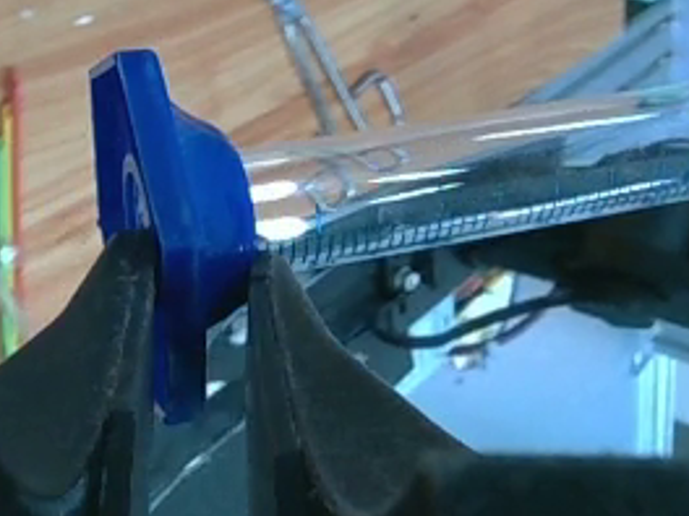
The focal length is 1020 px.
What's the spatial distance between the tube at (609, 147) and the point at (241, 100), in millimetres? That's roughly 289 mm.
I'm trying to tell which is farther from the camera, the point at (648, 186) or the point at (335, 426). I'd go with the point at (648, 186).
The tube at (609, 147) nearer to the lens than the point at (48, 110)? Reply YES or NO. YES
